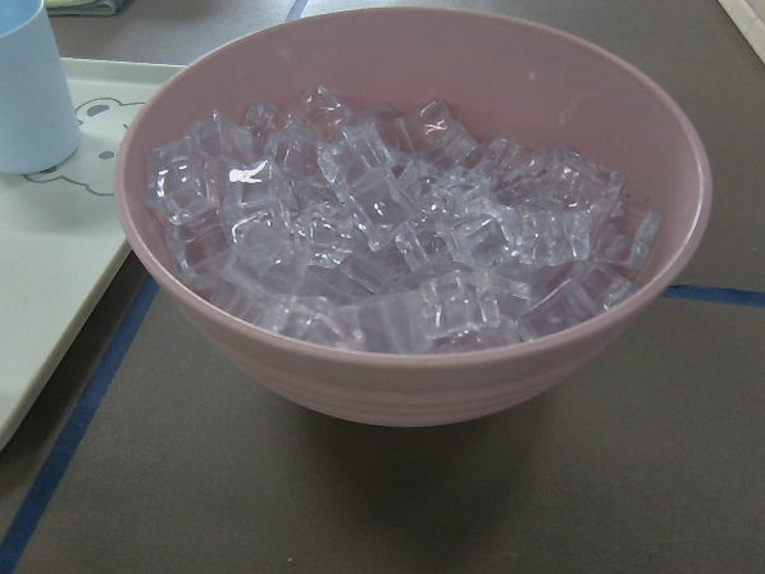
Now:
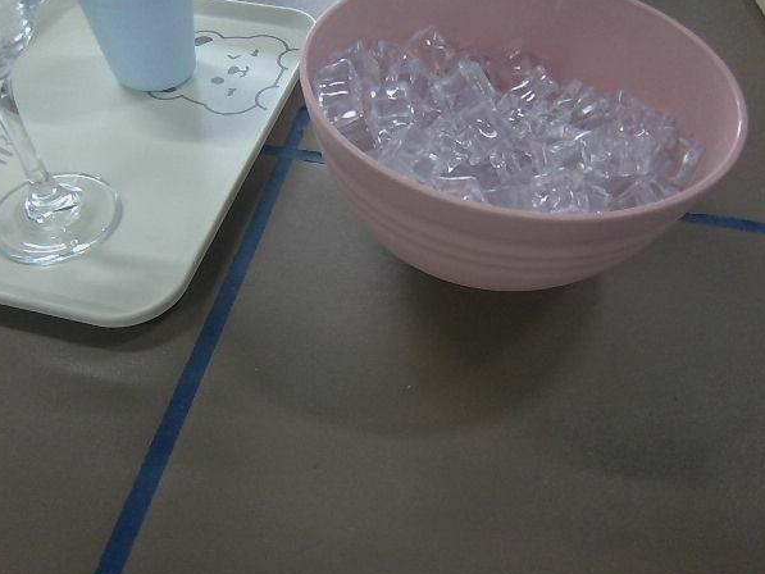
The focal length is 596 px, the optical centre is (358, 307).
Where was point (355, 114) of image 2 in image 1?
[203, 206]
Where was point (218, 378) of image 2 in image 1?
[40, 560]
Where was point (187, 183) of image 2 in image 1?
[47, 286]
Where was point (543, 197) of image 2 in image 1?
[439, 310]
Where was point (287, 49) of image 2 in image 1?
hidden
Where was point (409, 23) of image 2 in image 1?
[295, 80]
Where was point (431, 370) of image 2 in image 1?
[322, 533]
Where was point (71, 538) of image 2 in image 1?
out of view
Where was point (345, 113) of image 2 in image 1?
[190, 205]
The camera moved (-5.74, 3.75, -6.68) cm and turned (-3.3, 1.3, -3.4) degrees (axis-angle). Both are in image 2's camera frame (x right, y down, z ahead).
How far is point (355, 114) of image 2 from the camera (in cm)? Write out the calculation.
Same point in image 1: (203, 206)
Lens distortion: small
Without the rotation = (203, 206) rotated by (3.3, -1.3, 3.4) degrees = (194, 160)
Parallax in x = 194 − 355 = -161 px
Pixels from centre = 194 − 358 = -164 px
Depth = (focal length × move right − pixels from centre × move ahead) ÷ parallax = (596 × (-5.74) − (-164) × (-6.68)) ÷ (-161) = (-3421.04 − 1095.52) ÷ (-161) = -4516.56 ÷ (-161) = 28.1 cm
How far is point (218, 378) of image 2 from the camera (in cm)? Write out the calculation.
Same point in image 1: (40, 560)
Lens distortion: small
Without the rotation = (40, 560) rotated by (3.3, -1.3, 3.4) degrees = (16, 504)
Parallax in x = 16 − 218 = -202 px
Pixels from centre = 16 − 358 = -342 px
Depth = (focal length × move right − pixels from centre × move ahead) ÷ parallax = (596 × (-5.74) − (-342) × (-6.68)) ÷ (-202) = (-3421.04 − 2284.56) ÷ (-202) = -5705.6 ÷ (-202) = 28.2 cm
